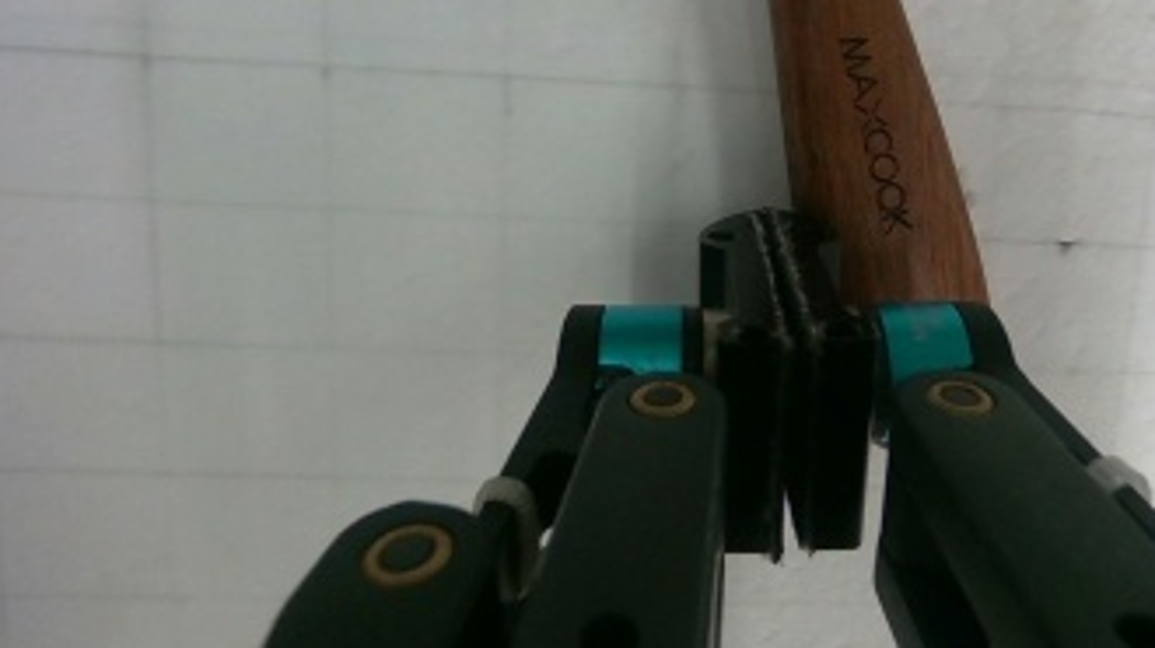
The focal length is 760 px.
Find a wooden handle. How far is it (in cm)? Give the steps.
Location: (876, 183)
Edge pixels: (782, 88), (916, 49)
Size in the image = √((916 - 782)² + (88 - 49)²) = 140 px
Actual size ≈ 1.6 cm
Depth = focal length × actual size / size in the image = 760 × 1.6 / 140 = 8.7 cm
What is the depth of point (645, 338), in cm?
7.6
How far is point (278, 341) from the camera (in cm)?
10.9
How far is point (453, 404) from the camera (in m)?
0.112
